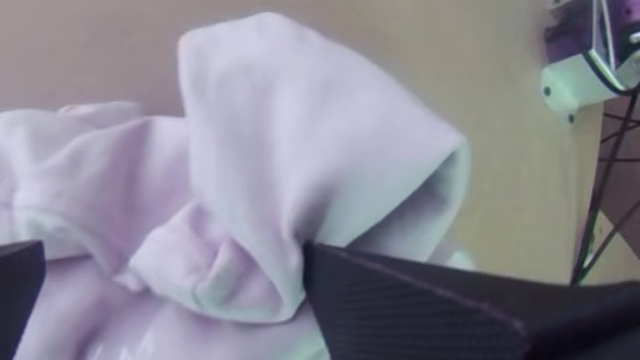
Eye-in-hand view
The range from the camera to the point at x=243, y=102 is 11.3 centimetres.
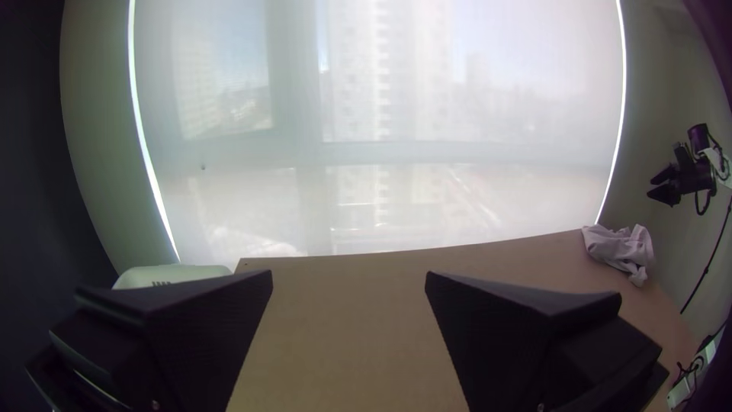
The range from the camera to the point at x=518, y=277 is 50.5 centimetres.
